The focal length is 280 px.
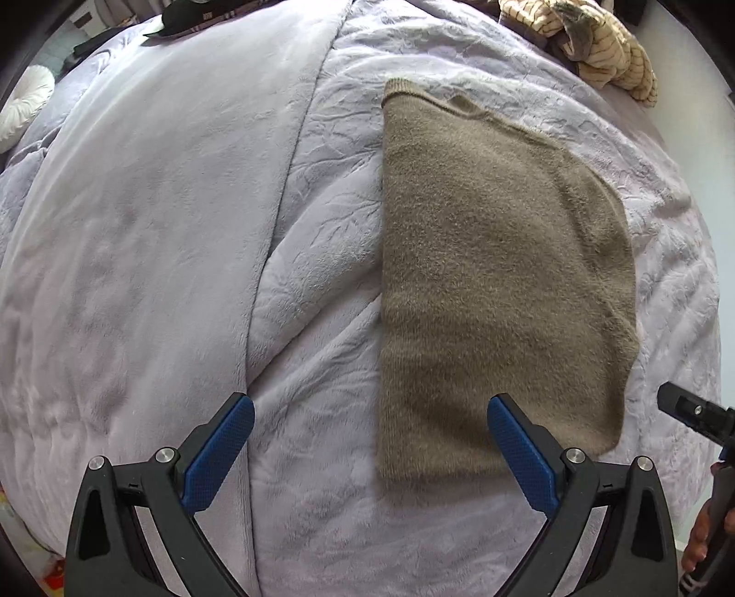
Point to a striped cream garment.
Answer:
[596,42]

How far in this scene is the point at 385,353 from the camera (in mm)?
187

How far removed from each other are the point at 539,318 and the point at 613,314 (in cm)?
9.4

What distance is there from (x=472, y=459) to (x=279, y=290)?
181mm

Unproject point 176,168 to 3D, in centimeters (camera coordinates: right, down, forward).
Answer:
(-19.6, -14.6, 21.1)

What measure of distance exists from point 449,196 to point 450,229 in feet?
0.09

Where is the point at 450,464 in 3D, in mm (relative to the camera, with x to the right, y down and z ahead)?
(53, 99, 161)

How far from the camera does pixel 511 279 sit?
19.0cm

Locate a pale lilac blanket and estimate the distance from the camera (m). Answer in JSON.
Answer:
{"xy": [183, 230], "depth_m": 0.203}

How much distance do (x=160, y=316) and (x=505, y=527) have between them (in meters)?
0.35

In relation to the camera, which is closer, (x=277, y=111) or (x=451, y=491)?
(x=451, y=491)

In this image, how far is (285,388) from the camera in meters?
0.19

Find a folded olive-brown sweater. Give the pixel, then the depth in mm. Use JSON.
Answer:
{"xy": [496, 275], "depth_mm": 189}

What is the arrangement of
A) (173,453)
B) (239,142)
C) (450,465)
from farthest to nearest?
(239,142) → (450,465) → (173,453)

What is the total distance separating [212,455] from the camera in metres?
0.07

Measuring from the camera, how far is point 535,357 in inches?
7.35

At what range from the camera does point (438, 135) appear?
8.14 inches

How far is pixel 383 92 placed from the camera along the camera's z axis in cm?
24.7

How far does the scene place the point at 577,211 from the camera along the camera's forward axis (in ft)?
0.68

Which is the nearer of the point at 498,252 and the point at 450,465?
the point at 450,465
